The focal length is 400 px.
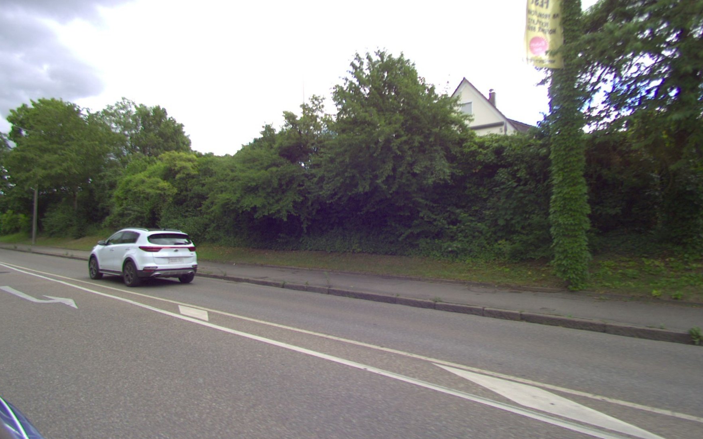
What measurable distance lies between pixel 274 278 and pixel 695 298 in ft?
32.2

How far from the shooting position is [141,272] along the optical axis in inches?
410

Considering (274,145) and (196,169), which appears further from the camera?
(196,169)

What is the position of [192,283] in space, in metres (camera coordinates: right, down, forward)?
(-4.69, 1.84, 11.54)

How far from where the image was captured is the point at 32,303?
7825mm

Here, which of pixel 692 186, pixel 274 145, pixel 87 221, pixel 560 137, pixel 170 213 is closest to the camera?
pixel 692 186

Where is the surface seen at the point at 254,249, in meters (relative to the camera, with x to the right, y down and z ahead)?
(-4.61, 1.38, 18.73)

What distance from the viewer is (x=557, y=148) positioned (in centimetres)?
1063

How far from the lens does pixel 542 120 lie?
11021 mm

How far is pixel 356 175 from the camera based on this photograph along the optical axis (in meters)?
13.3

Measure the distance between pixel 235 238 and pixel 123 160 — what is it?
21.3 m

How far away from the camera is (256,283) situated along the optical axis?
12005mm

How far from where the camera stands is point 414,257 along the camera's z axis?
13.5 metres

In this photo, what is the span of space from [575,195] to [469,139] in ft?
15.8

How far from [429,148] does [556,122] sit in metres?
4.03

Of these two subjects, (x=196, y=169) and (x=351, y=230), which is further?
(x=196, y=169)

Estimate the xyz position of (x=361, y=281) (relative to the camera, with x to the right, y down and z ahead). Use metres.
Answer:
(0.28, 1.68, 11.20)

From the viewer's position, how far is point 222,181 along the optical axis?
55.1 ft

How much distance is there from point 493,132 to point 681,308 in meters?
7.55

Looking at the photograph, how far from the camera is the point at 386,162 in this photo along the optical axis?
11941mm

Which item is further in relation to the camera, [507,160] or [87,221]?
[87,221]

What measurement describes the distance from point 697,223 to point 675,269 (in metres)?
1.51

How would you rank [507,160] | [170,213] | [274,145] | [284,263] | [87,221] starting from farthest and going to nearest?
[87,221], [170,213], [274,145], [284,263], [507,160]
